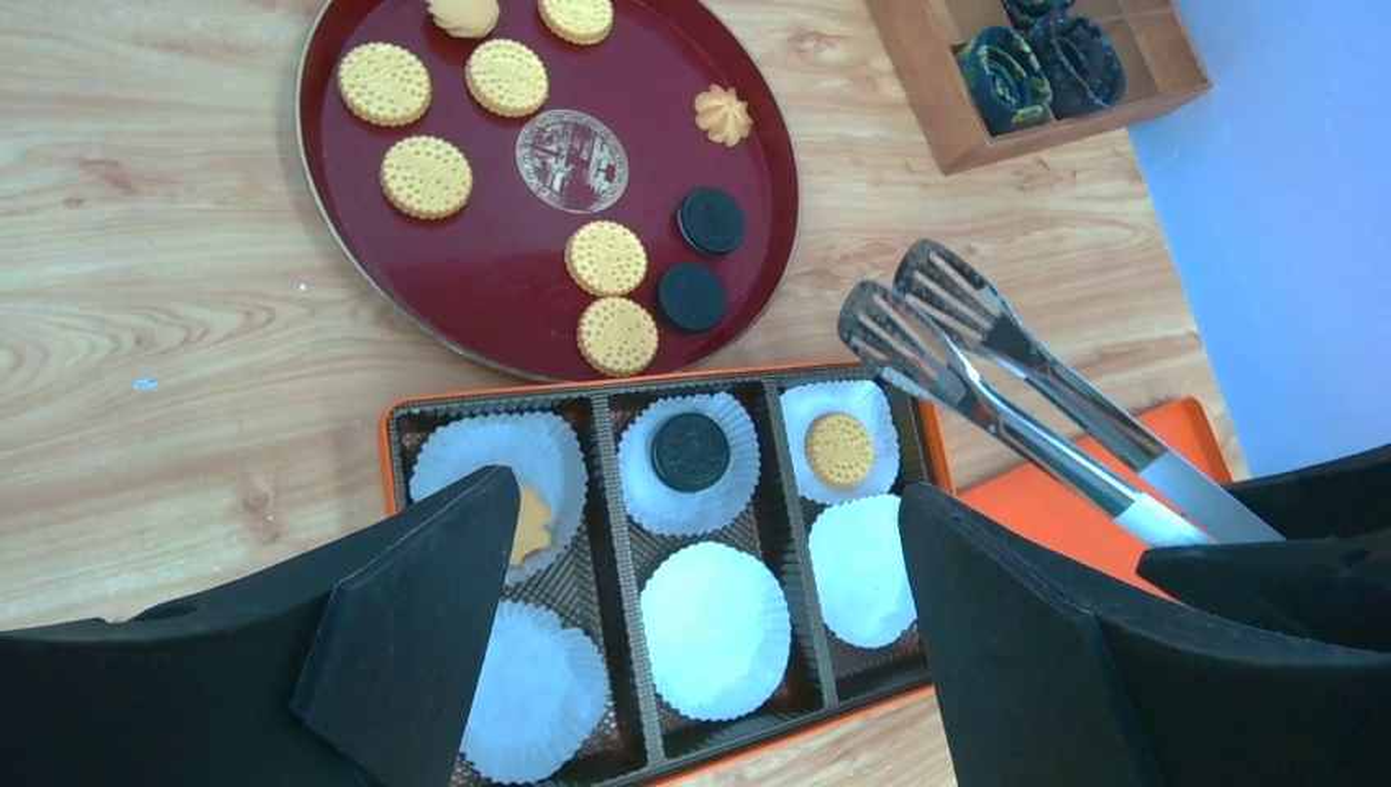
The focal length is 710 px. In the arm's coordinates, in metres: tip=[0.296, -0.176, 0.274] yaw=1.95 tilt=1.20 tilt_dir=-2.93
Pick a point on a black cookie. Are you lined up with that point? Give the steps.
Black cookie: at (688, 441)
Where the gripper would land if lowered straight down: (517, 561)
Offset right in the image: about 0.089 m
Offset up in the image: about 0.071 m
Image right, in the arm's axes = (cos(yaw), sin(yaw)) = (cos(1.95), sin(1.95)) = (-0.370, 0.929)
Image up, in the arm's axes = (-sin(yaw), cos(yaw)) = (-0.929, -0.370)
Move = offset right * image right + offset up * image up = 0.089 * (-0.370, 0.929) + 0.071 * (-0.929, -0.370) = (-0.099, 0.056) m
Goal = tip + move = (0.296, -0.176) + (-0.099, 0.056) = (0.197, -0.120) m
Length of the move = sqrt((-0.099)^2 + 0.056^2) = 0.114 m
Lined up (within 0.02 m)? 0.114 >= 0.02, so no
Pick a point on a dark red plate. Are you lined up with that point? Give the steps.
Dark red plate: at (606, 156)
Where the gripper would land if lowered straight down: (517, 561)
Offset right in the image: about 0.029 m
Offset up in the image: about 0.252 m
Image right, in the arm's axes = (cos(yaw), sin(yaw)) = (cos(1.95), sin(1.95)) = (-0.370, 0.929)
Image up, in the arm's axes = (-sin(yaw), cos(yaw)) = (-0.929, -0.370)
Move = offset right * image right + offset up * image up = 0.029 * (-0.370, 0.929) + 0.252 * (-0.929, -0.370) = (-0.245, -0.066) m
Goal = tip + move = (0.296, -0.176) + (-0.245, -0.066) = (0.051, -0.242) m
Length of the move = sqrt((-0.245)^2 + (-0.066)^2) = 0.254 m
Lined up (within 0.02 m)? 0.254 >= 0.02, so no
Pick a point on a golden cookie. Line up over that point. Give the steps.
Golden cookie: at (384, 77)
Where the gripper would land if lowered straight down: (517, 561)
Offset right in the image: about -0.102 m
Offset up in the image: about 0.257 m
Image right, in the arm's axes = (cos(yaw), sin(yaw)) = (cos(1.95), sin(1.95)) = (-0.370, 0.929)
Image up, in the arm's axes = (-sin(yaw), cos(yaw)) = (-0.929, -0.370)
Move = offset right * image right + offset up * image up = -0.102 * (-0.370, 0.929) + 0.257 * (-0.929, -0.370) = (-0.201, -0.190) m
Goal = tip + move = (0.296, -0.176) + (-0.201, -0.190) = (0.095, -0.366) m
Length of the move = sqrt((-0.201)^2 + (-0.190)^2) = 0.277 m
Lined up already (within 0.02 m)? 0.277 >= 0.02, so no
